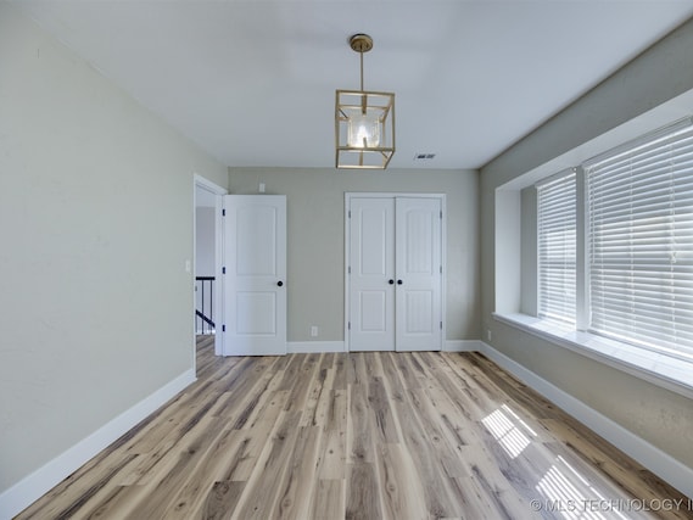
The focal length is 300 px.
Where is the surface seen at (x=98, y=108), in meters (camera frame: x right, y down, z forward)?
(-1.62, -0.99, 2.11)

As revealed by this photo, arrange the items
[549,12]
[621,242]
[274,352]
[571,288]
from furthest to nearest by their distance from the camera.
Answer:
1. [274,352]
2. [571,288]
3. [621,242]
4. [549,12]

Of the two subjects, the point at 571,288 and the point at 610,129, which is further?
the point at 571,288

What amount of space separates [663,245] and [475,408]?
1778mm

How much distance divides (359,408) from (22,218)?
2.45 metres

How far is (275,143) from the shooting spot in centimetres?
328

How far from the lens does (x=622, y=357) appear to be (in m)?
1.92

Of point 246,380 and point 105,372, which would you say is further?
point 246,380

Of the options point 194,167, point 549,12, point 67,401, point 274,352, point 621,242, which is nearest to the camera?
point 549,12

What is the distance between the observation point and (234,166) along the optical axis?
13.6 ft

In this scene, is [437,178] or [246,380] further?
[437,178]

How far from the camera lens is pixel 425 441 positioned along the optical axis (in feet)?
6.72

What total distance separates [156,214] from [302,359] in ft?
7.46

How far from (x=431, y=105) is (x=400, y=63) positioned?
1.96 ft

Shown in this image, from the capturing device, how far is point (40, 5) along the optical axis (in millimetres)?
1587

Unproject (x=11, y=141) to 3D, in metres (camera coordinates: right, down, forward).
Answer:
(-1.62, -0.58, 1.58)

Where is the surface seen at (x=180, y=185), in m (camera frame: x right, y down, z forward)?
(-1.61, -0.73, 3.09)

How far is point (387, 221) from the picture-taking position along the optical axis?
4121 mm

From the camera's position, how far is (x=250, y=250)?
405 centimetres

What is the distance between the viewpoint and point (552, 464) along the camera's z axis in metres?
1.77

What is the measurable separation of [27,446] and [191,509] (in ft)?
2.94

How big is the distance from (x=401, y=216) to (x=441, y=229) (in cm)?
59

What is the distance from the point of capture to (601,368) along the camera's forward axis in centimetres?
208
